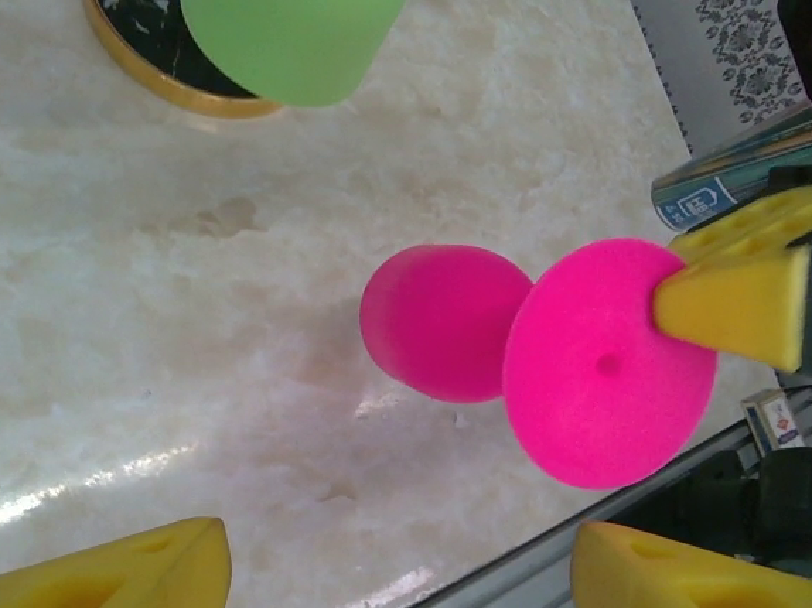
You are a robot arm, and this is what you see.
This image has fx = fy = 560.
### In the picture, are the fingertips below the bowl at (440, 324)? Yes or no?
yes

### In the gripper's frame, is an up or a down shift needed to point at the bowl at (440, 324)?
down

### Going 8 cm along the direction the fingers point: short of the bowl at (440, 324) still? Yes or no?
yes

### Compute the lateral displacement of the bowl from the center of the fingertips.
right: 1.6 cm

